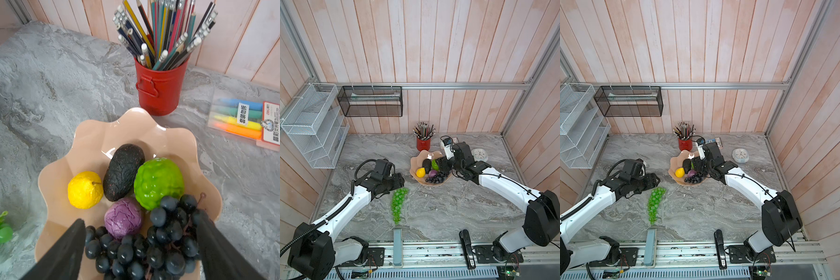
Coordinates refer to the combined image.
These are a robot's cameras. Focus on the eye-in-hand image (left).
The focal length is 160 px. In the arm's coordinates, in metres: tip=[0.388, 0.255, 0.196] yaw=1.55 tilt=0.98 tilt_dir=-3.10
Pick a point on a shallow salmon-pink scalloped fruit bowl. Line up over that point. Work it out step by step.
Shallow salmon-pink scalloped fruit bowl: pixel (96, 131)
Where the gripper would land: (147, 229)
Error right in the picture ~ -0.084 m
Error up in the picture ~ 0.142 m
Picture right, in the arm's axes = (cos(yaw), sin(yaw)) = (cos(1.55), sin(1.55)) = (0.021, 1.000)
Picture up, in the arm's axes = (-sin(yaw), cos(yaw)) = (-1.000, 0.021)
Move = error right * picture right + error up * picture up = -0.084 * (0.021, 1.000) + 0.142 * (-1.000, 0.021) = (-0.144, -0.081) m
Target = tip + move = (0.388, 0.255) + (-0.144, -0.081) = (0.244, 0.174) m
Length of the move = sqrt((-0.144)**2 + (-0.081)**2) = 0.165 m
Lined up before the move (within 0.02 m)? 0.165 >= 0.02, so no
